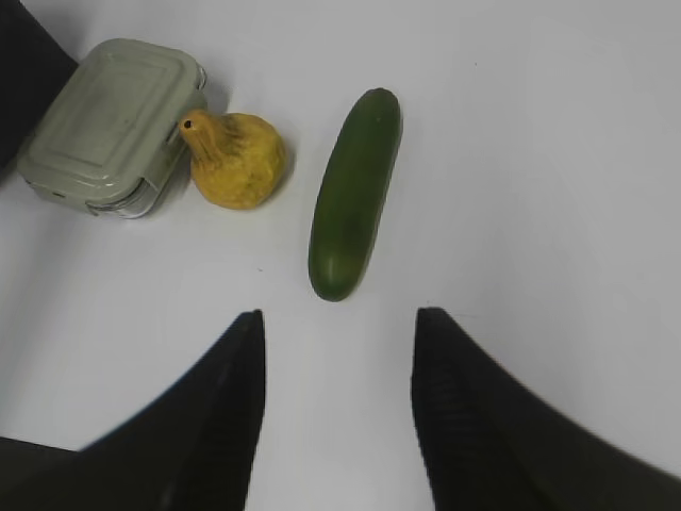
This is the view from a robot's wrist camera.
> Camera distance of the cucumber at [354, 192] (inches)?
around 14.4 in
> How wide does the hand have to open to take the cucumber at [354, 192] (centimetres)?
around 4.9 cm
